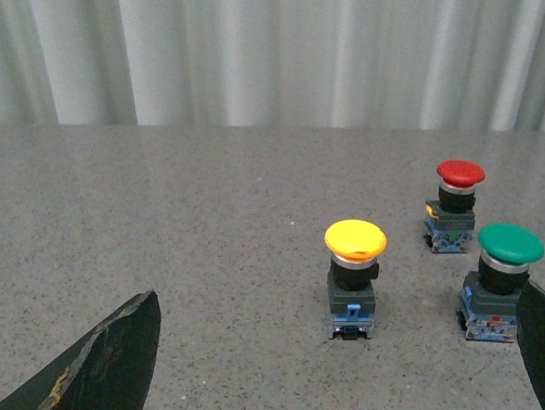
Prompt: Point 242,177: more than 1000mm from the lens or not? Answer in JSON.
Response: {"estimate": false}

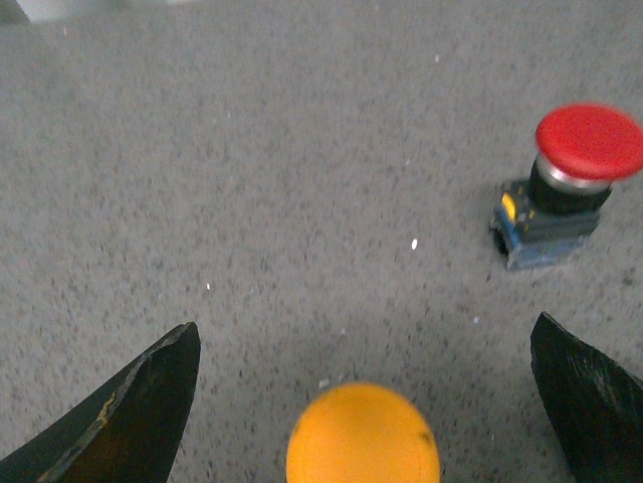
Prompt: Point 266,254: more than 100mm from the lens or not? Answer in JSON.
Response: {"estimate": true}

